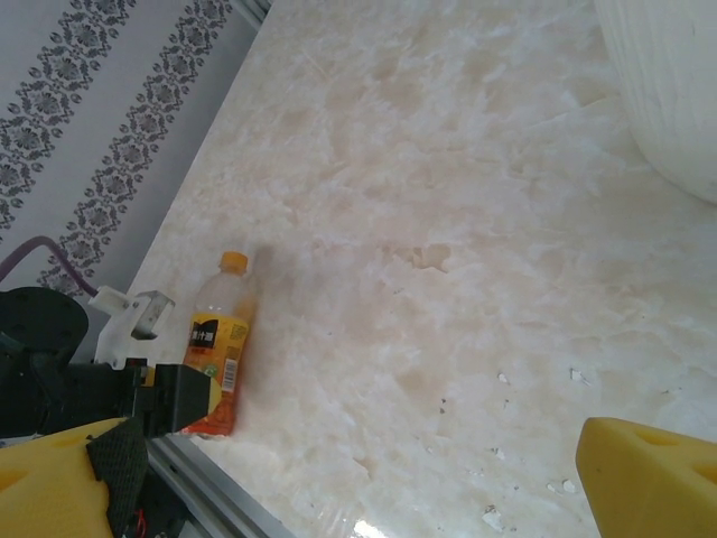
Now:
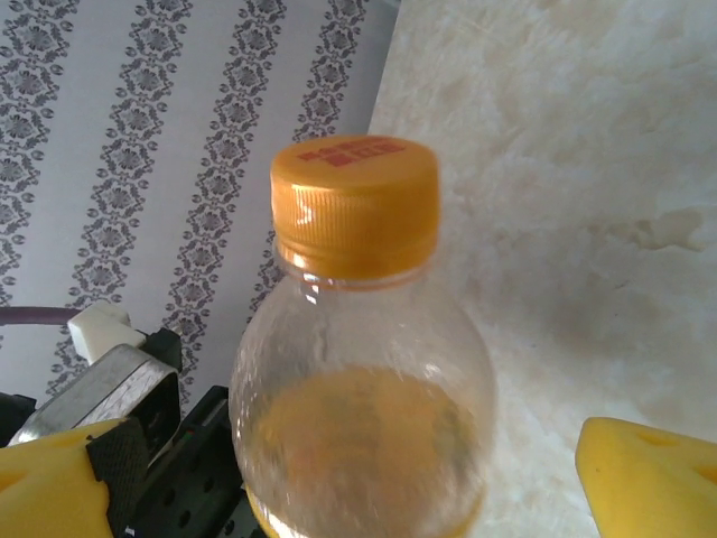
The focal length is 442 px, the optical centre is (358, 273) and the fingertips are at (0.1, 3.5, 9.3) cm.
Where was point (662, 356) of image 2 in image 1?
[416, 342]
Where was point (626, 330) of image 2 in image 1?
[396, 323]
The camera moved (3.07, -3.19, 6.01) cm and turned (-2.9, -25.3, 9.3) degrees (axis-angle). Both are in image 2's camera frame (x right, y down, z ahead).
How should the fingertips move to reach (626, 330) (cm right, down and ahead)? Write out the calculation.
In image 1: (396, 323)
Lens distortion: small
With the camera's turn undone = (396, 323) rotated by (2.9, 25.3, -9.3) degrees = (621, 281)
Parallax in y = 281 - 330 = -49 px
Pixels from centre = 281 - 273 = 8 px
Depth = (focal length × move down - pixels from centre × move ahead) / parallax = (442 × (-3.19) - 8 × 6.01) / (-49) = (-1409.98 - 48.08) / (-49) = -1458.06 / (-49) = 29.8 cm
Right of the camera ≈ 18.3 cm
Down from the camera ≈ 3.8 cm
From the fingertips = (right, down, depth) - fingertips = (18.3, 3.8, 29.8) - (0.1, 3.5, 9.3) = (18.2, 0.3, 20.5) cm
Between the fingers? no
